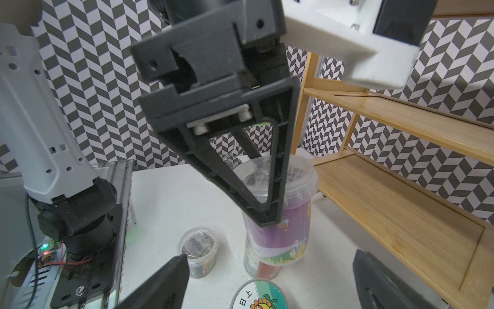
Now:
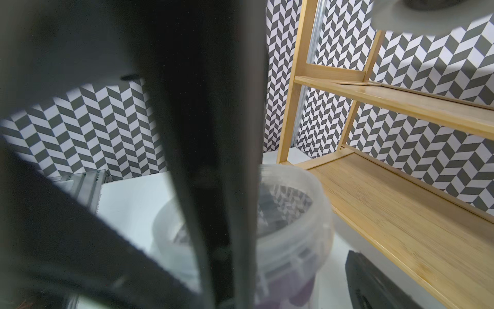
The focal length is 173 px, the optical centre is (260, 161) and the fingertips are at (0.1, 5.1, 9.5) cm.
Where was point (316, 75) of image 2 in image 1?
[322, 88]
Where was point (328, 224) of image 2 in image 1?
[314, 183]
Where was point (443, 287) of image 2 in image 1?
[411, 258]
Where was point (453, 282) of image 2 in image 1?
[421, 256]
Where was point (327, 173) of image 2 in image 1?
[328, 170]
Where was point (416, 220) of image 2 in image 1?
[401, 212]
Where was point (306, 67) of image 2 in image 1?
[313, 81]
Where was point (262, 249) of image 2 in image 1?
[285, 186]
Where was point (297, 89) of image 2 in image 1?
[305, 99]
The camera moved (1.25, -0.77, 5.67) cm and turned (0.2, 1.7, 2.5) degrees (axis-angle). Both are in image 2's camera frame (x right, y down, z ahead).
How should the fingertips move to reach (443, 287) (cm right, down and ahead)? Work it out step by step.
Match in image 1: (411, 258)
Lens distortion: small
Without the rotation = (411, 258) rotated by (-0.2, -1.7, -2.5) degrees = (406, 250)
Parallax in x = 406 - 443 = -37 px
Pixels from centre = 406 - 260 = 146 px
Depth = (focal length × move right - pixels from centre × move ahead) / parallax = (173 × 1.25 - 146 × 5.67) / (-37) = (216.25 - 827.82) / (-37) = -611.57 / (-37) = 16.5 cm
Right of the camera ≈ 17.6 cm
Down from the camera ≈ 11.3 cm
From the fingertips = (right, down, depth) - fingertips = (17.6, 11.3, 16.5) - (0.1, 5.1, 9.5) = (17.5, 6.2, 7.0) cm
Between the fingers? no
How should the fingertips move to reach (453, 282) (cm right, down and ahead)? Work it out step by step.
Match in image 1: (421, 256)
Lens distortion: small
Without the rotation = (421, 256) rotated by (-0.2, -1.7, -2.5) degrees = (416, 247)
Parallax in x = 416 - 453 = -37 px
Pixels from centre = 416 - 260 = 156 px
Depth = (focal length × move right - pixels from centre × move ahead) / parallax = (173 × 1.25 - 156 × 5.67) / (-37) = (216.25 - 884.52) / (-37) = -668.27 / (-37) = 18.1 cm
Right of the camera ≈ 20.4 cm
Down from the camera ≈ 12.0 cm
From the fingertips = (right, down, depth) - fingertips = (20.4, 12.0, 18.1) - (0.1, 5.1, 9.5) = (20.3, 6.9, 8.6) cm
Between the fingers? no
